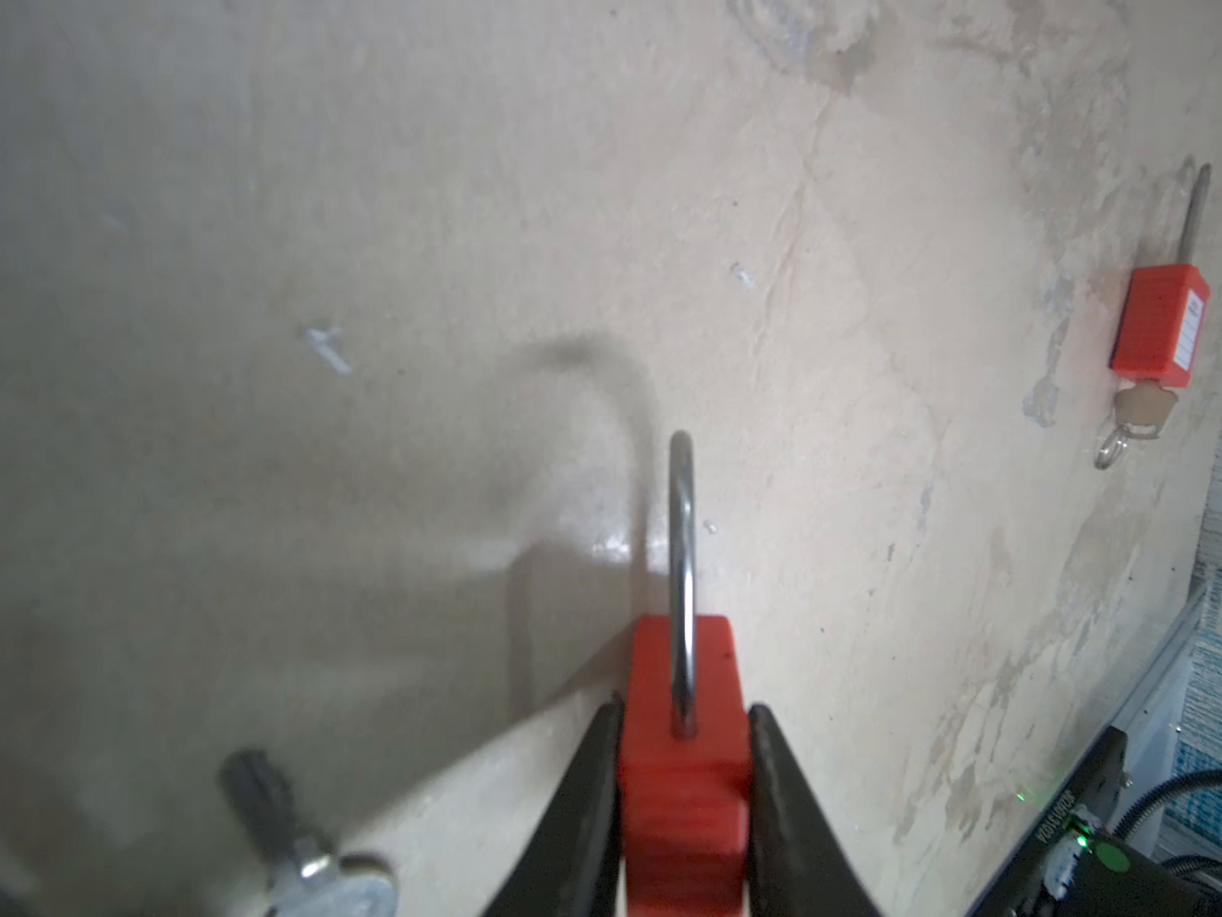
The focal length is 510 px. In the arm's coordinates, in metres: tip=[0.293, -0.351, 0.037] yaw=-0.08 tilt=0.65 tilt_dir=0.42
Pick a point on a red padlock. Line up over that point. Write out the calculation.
Red padlock: pixel (716, 659)
Going straight down, the gripper lands at: (622, 674)
Offset right in the image ≈ 0.009 m
Offset up in the image ≈ 0.011 m
Image right, in the arm's axes = (cos(yaw), sin(yaw)) = (cos(-0.08), sin(-0.08)) = (0.997, -0.080)
Image up, in the arm's axes = (-sin(yaw), cos(yaw)) = (0.080, 0.997)
Move = offset right * image right + offset up * image up = 0.009 * (0.997, -0.080) + 0.011 * (0.080, 0.997) = (0.010, 0.010) m
Target = tip + move = (0.293, -0.351) + (0.010, 0.010) = (0.303, -0.341) m
Length of the move = sqrt(0.010^2 + 0.010^2) = 0.014 m
Lined up before moving (within 0.02 m)? 0.014 < 0.02, so yes
